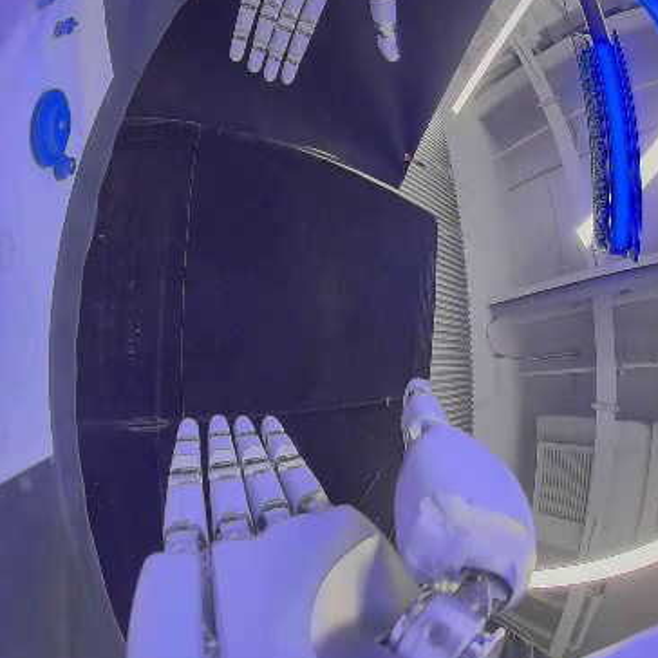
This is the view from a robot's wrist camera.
the point at (456, 273) distance to camera (meters): 1.33
distance the point at (508, 391) to the point at (507, 125) (meters): 2.14
farther from lens, the point at (519, 311) or the point at (373, 94): point at (519, 311)
the point at (508, 391) distance to camera (meters): 1.49
distance the point at (488, 174) to the point at (373, 94) (meters): 1.72
viewer distance to the point at (488, 174) (meters): 1.85
